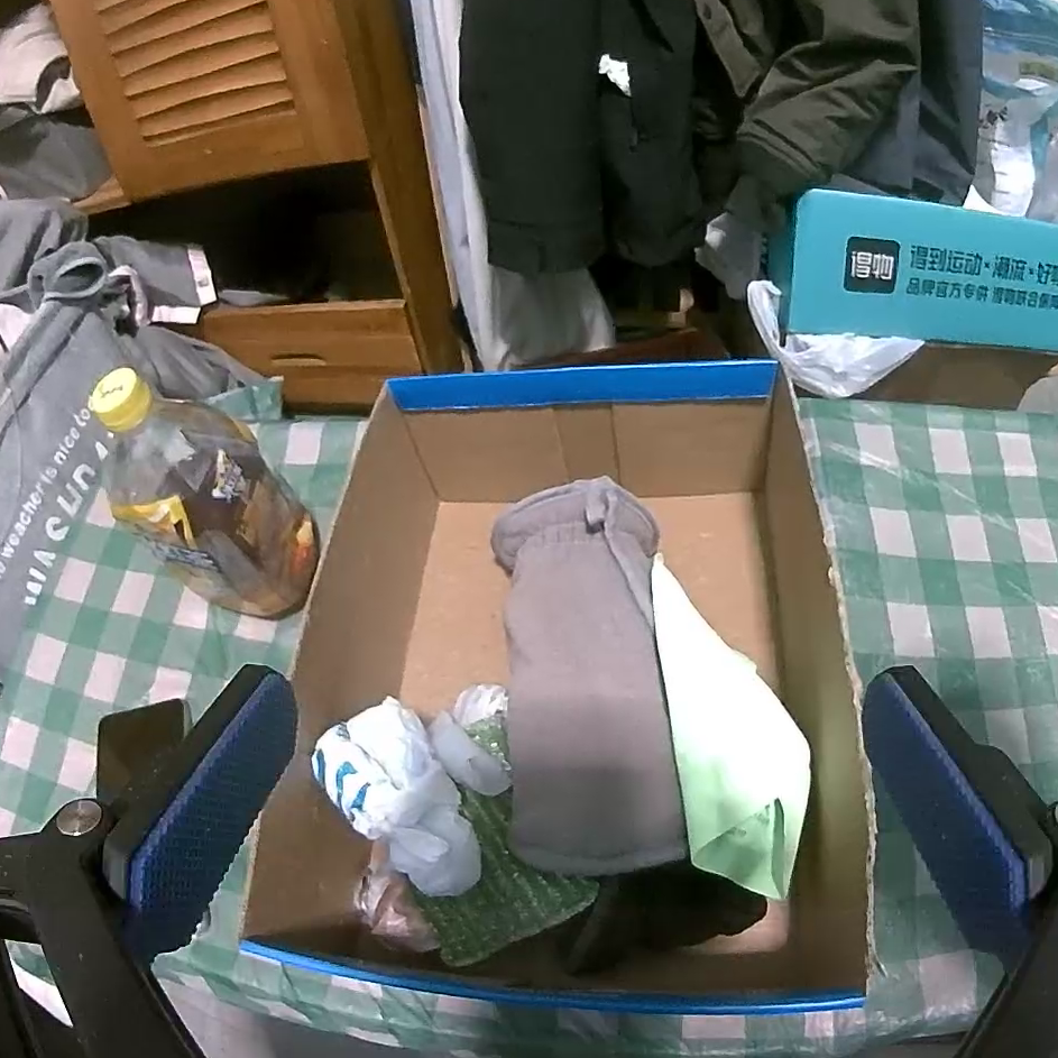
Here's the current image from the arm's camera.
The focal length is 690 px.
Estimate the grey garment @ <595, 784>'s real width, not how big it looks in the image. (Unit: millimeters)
69mm.
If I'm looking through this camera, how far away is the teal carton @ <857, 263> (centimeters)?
56.7cm.
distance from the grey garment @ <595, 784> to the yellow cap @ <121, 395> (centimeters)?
28.6cm.
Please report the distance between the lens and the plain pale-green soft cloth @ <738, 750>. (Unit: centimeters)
26.4cm.
